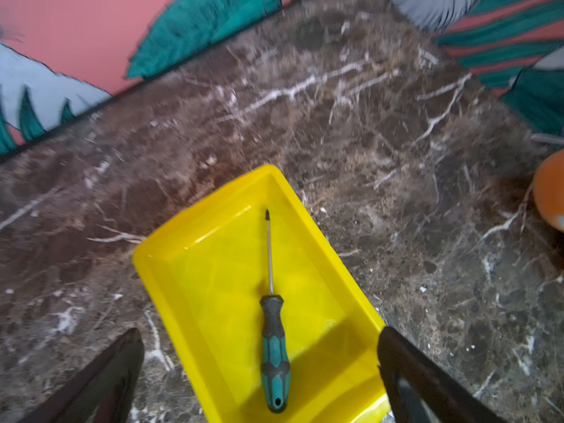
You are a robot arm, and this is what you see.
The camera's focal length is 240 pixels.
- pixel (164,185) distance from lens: 33.0 cm
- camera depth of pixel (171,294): 25.7 cm
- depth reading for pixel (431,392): 7.1 cm
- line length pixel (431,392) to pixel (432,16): 54.8 cm
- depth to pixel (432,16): 42.4 cm
